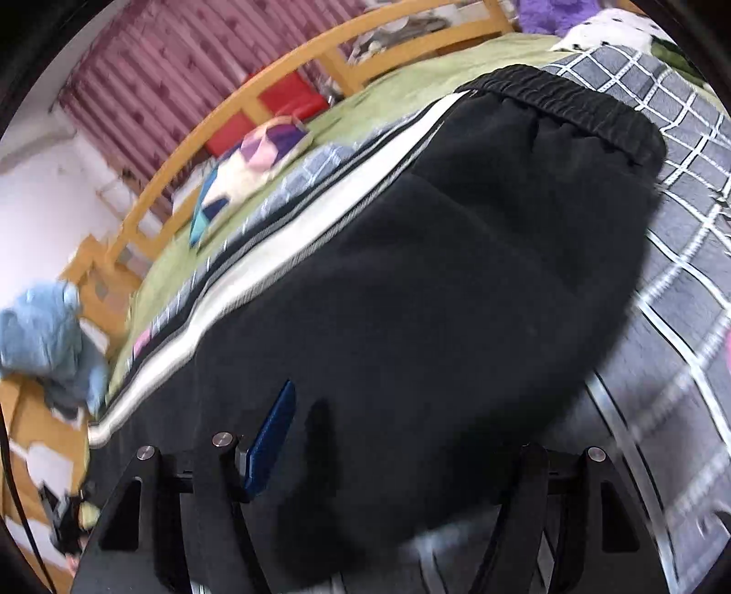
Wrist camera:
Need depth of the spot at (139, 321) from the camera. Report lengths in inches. 24.8 in
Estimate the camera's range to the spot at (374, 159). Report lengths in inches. 7.7 in
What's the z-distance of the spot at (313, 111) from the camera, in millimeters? 1302 mm
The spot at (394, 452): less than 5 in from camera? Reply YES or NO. YES
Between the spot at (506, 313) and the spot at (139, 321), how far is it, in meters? 0.913 m
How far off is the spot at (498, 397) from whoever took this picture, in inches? 3.7 in
